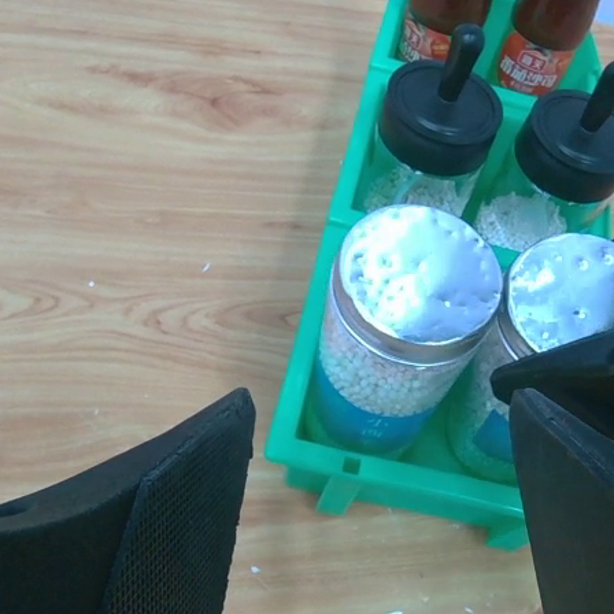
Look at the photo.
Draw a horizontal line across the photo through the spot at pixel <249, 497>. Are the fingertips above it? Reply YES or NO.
YES

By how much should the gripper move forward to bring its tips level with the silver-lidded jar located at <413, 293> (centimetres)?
4.9 centimetres

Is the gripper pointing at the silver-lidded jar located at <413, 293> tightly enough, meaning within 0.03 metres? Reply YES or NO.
YES

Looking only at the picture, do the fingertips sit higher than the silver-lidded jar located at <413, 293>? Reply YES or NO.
NO

